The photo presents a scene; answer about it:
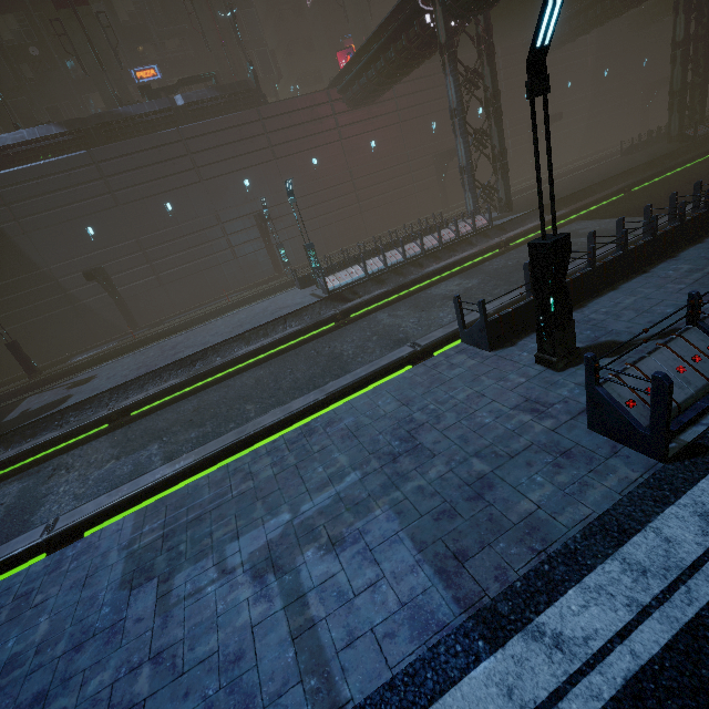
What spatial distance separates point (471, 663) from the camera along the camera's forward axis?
11.0 feet

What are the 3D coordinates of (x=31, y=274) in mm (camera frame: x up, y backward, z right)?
(5515, -24344, -22176)

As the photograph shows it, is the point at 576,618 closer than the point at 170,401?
Yes

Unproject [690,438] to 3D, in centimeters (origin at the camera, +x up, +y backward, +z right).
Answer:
(-111, -470, 445)

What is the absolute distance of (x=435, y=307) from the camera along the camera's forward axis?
15.0 metres

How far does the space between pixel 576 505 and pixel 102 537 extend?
311 inches

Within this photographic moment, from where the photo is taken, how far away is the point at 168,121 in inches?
1003

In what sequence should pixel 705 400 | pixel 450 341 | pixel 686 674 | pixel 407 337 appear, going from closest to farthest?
pixel 686 674, pixel 705 400, pixel 450 341, pixel 407 337

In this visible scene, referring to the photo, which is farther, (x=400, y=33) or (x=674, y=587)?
(x=400, y=33)

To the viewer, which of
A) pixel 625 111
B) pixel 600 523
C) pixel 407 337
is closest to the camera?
pixel 600 523

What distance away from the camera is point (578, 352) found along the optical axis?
6.92m

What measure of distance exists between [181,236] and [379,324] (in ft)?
66.5

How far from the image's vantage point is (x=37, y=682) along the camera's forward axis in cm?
448

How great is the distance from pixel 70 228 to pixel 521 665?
32363mm

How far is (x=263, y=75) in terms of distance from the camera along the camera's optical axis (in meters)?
34.7

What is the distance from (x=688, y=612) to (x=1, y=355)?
3555 cm

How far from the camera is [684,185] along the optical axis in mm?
20141

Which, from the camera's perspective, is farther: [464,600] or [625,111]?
[625,111]

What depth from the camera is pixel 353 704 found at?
335 centimetres

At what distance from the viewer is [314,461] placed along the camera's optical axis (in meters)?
6.69

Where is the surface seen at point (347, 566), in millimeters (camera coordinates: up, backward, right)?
(-2751, -4598, -93)

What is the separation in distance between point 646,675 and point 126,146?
1298 inches

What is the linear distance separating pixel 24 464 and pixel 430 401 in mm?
15046
